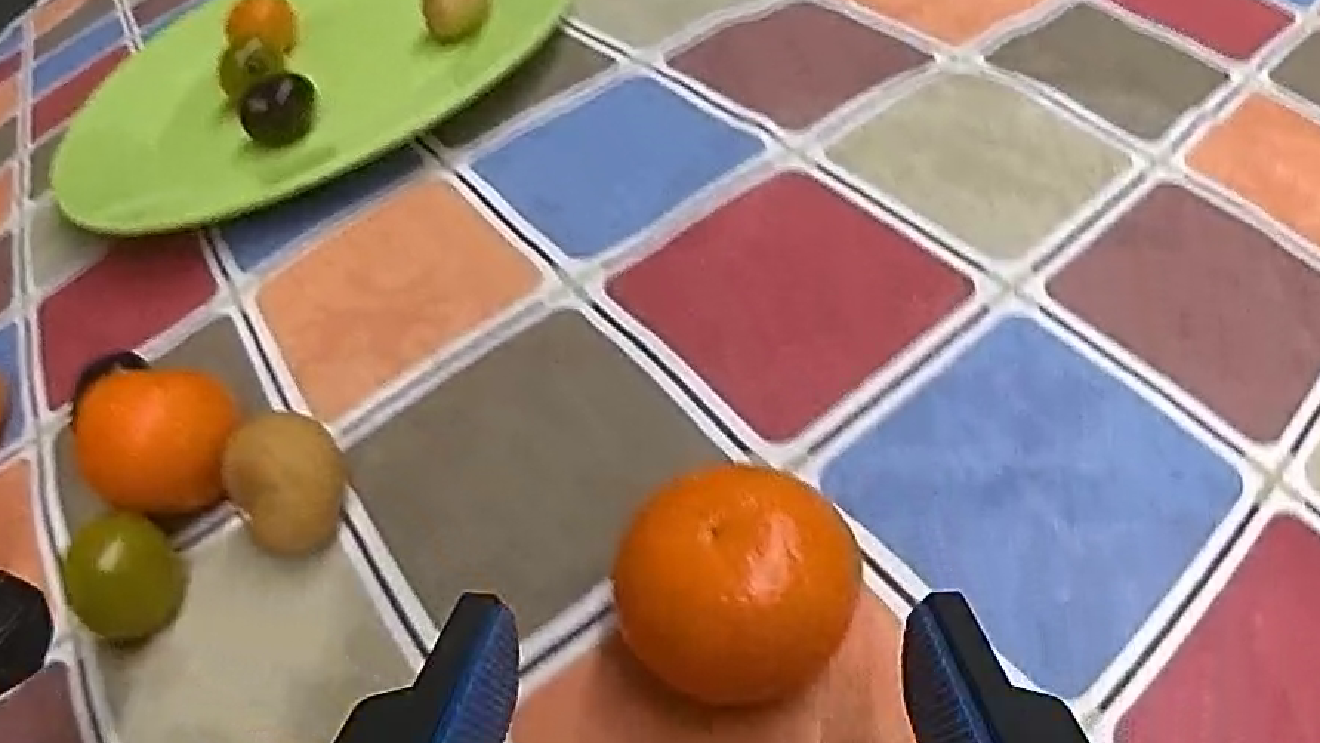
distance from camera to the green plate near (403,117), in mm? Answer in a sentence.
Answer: The distance from the camera to the green plate near (403,117) is 255 mm.
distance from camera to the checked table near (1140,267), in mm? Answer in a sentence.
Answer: The distance from the camera to the checked table near (1140,267) is 205 mm.
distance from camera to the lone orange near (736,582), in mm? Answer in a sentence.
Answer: The distance from the camera to the lone orange near (736,582) is 130 mm.
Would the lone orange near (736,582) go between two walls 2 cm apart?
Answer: nope
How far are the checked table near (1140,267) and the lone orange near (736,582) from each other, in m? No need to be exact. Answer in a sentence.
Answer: The straight-line distance between the checked table near (1140,267) and the lone orange near (736,582) is 0.14 m.
